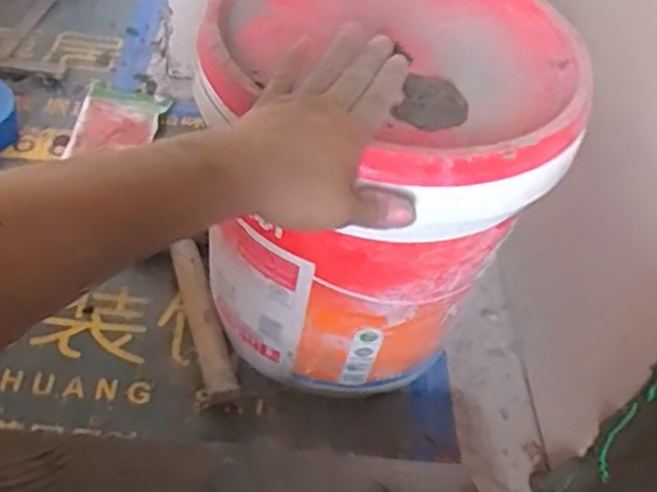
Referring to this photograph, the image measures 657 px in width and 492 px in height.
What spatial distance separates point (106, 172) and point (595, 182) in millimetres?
442

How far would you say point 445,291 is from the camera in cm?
63.5

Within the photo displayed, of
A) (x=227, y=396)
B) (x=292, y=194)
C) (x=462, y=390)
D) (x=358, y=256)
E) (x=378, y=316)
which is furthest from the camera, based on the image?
(x=462, y=390)

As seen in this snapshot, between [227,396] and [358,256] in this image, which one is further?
[227,396]

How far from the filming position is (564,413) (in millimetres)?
726

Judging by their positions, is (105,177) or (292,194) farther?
(292,194)

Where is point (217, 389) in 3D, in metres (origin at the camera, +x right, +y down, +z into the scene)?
(-0.109, 0.139, 0.701)

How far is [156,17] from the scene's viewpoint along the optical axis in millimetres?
1118

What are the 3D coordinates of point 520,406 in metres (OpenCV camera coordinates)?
(0.195, 0.165, 0.771)

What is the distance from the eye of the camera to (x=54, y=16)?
109.3cm

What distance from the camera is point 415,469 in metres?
0.591

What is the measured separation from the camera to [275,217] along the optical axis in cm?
41.9

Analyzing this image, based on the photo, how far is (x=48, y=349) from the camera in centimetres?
72.9

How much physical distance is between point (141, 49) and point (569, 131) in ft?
2.473

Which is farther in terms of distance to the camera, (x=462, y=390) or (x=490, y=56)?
(x=462, y=390)

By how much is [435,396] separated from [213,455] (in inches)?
11.38

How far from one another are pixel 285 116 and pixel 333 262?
0.545 ft

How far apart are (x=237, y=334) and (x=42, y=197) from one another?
428mm

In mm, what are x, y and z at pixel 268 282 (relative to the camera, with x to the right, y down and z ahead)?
(-53, 32, 639)

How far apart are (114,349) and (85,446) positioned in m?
0.193

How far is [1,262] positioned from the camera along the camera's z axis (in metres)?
0.301

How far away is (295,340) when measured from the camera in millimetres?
688

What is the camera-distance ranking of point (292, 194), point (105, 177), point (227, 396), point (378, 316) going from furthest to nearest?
point (227, 396) → point (378, 316) → point (292, 194) → point (105, 177)
